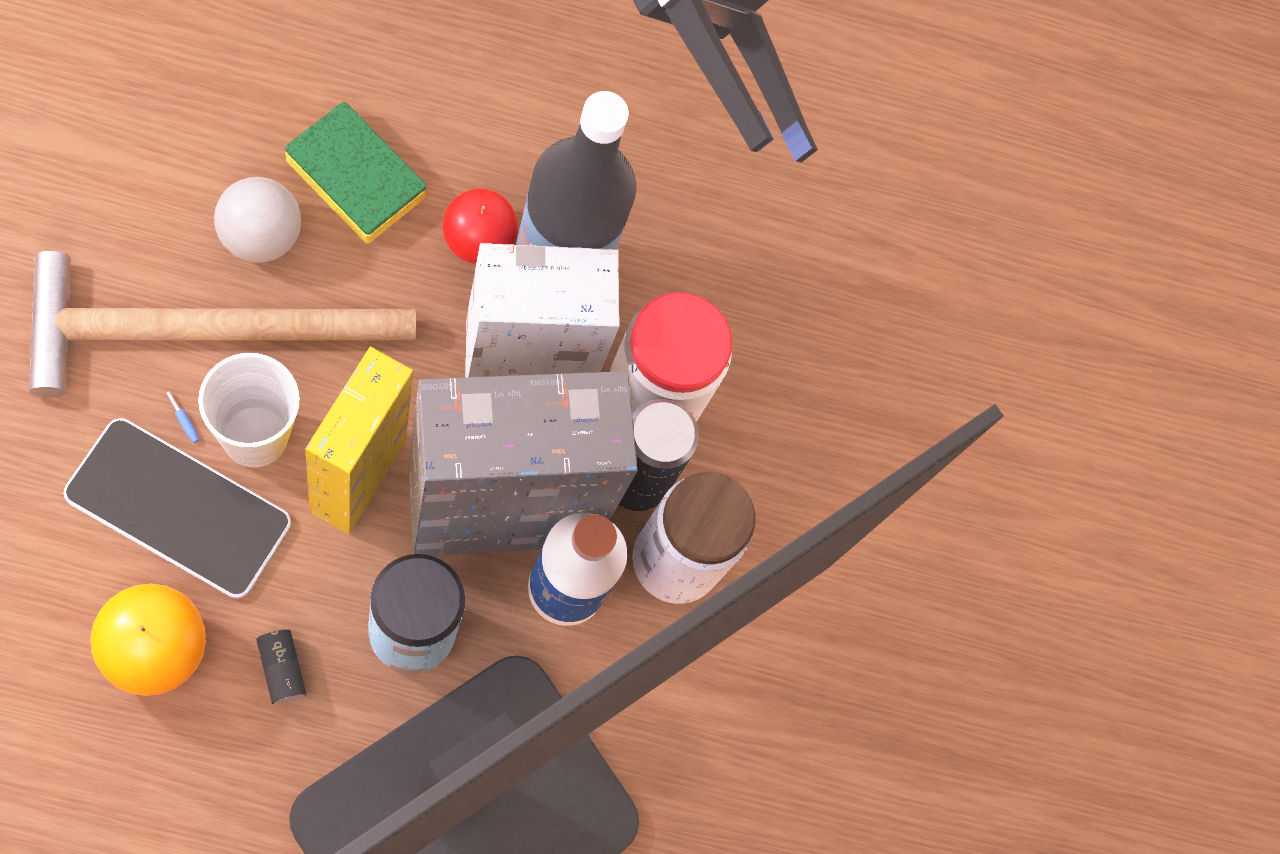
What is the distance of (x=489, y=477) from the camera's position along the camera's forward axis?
1204 millimetres

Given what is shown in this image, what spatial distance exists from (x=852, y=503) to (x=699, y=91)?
712mm

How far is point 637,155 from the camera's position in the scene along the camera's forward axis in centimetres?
153.6

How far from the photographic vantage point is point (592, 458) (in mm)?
1218

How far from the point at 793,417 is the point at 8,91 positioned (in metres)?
0.684

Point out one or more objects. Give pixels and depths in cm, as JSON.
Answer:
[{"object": "cup", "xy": [250, 407], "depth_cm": 141.7}, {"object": "can", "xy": [415, 613], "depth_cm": 127.2}]

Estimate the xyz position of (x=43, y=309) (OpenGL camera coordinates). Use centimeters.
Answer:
(-45.4, 9.0, -139.3)

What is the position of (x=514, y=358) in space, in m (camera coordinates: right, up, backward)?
(-0.095, 0.052, -1.379)

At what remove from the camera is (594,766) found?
1372mm

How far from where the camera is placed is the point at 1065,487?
4.947ft

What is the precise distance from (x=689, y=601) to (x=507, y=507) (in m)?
0.205

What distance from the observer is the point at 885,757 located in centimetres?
141.9

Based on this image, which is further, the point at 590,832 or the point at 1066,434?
the point at 1066,434

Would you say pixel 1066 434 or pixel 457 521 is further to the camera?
pixel 1066 434

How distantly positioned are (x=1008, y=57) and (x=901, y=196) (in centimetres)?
17.5

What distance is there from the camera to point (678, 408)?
1333mm

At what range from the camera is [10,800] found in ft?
4.302

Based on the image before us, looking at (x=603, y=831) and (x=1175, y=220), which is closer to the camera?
(x=603, y=831)
